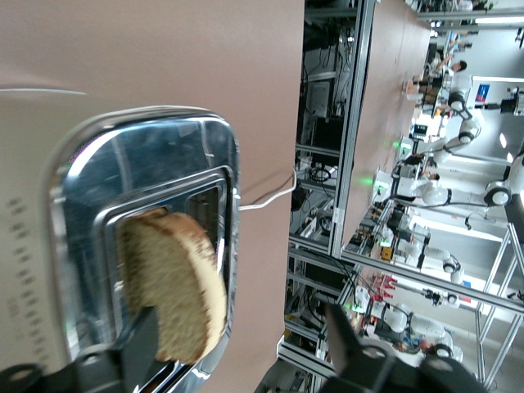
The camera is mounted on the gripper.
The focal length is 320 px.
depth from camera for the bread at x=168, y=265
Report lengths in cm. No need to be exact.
~18 centimeters
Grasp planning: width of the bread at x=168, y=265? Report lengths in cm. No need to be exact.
~6 centimeters
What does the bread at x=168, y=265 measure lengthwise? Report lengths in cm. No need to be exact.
~10 centimeters
